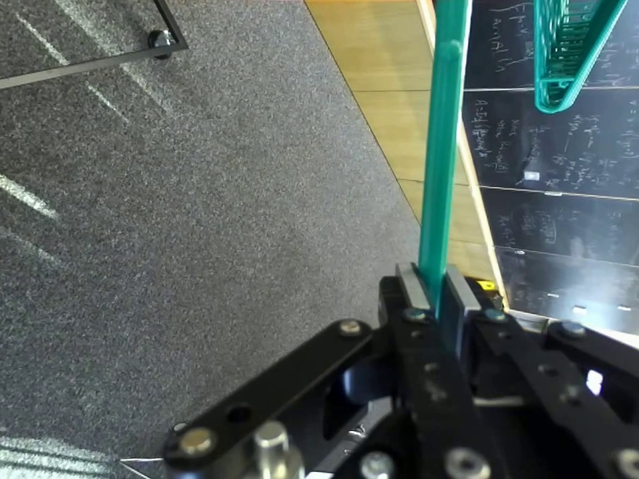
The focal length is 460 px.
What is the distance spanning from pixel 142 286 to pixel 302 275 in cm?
117.4

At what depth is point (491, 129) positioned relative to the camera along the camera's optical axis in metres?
2.927

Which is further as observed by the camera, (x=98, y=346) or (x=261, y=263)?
(x=261, y=263)

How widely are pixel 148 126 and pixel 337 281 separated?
184.8 cm

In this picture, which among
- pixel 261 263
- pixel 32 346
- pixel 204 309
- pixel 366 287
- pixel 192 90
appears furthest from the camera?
pixel 366 287

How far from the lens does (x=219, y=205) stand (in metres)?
2.158

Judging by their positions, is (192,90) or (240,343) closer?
(192,90)

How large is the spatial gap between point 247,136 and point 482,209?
8.126ft

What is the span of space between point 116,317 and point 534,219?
333.6 centimetres

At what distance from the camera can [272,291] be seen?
2.609 meters

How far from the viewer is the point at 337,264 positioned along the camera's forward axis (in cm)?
323.5

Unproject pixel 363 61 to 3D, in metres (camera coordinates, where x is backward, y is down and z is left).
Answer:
(-2.752, -1.080, -0.270)

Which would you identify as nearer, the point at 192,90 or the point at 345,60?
the point at 192,90

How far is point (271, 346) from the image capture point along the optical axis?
267.1cm

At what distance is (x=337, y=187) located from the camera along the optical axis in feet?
10.132

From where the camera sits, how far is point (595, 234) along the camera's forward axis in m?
3.690

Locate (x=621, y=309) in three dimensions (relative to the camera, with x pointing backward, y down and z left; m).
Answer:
(-4.937, 0.776, -3.361)

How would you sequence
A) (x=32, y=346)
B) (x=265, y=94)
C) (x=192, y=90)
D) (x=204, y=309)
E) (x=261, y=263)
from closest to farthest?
(x=32, y=346), (x=192, y=90), (x=204, y=309), (x=265, y=94), (x=261, y=263)

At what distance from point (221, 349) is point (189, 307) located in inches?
13.66

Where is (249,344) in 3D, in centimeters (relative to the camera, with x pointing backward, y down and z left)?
(-249.3, 57.1, 37.6)

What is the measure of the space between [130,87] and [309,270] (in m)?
1.577

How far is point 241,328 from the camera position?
2.419m

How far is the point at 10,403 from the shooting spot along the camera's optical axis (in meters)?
1.485
